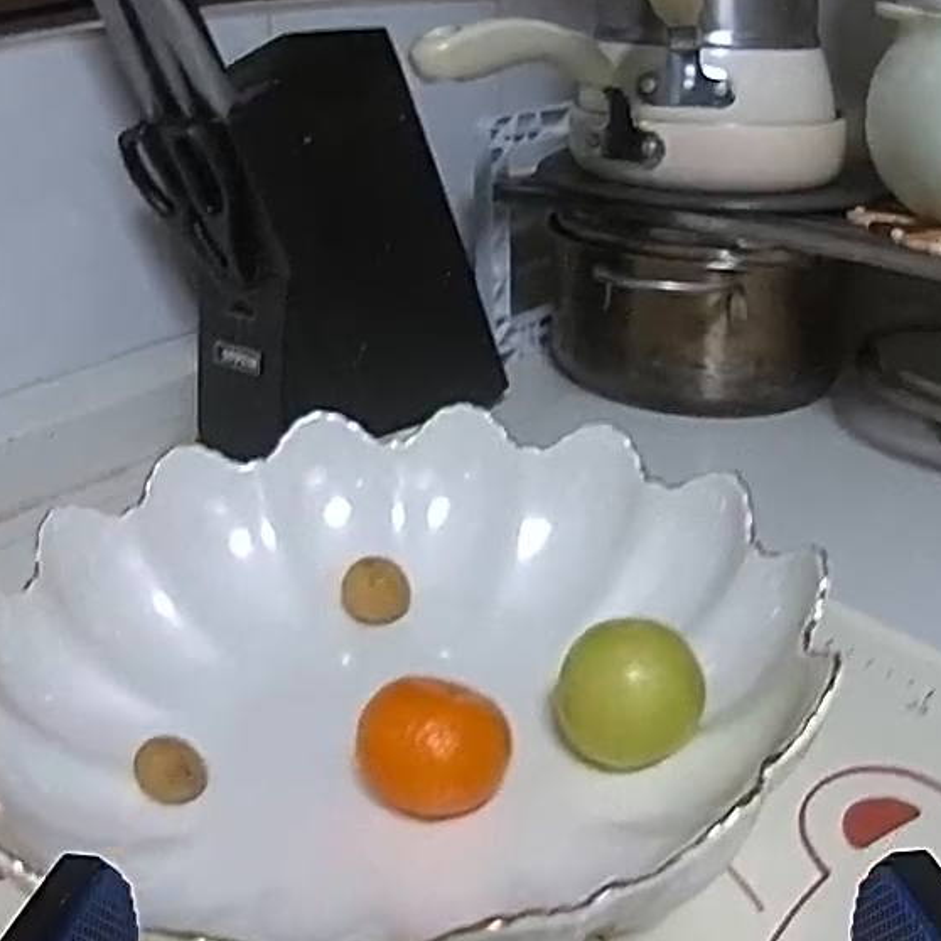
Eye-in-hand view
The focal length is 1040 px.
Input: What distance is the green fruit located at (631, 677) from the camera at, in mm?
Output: 319
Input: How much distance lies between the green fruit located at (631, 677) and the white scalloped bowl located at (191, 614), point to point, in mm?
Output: 184
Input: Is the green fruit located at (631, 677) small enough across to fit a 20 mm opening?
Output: no
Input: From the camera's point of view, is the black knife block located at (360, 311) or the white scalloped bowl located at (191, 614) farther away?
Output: black knife block
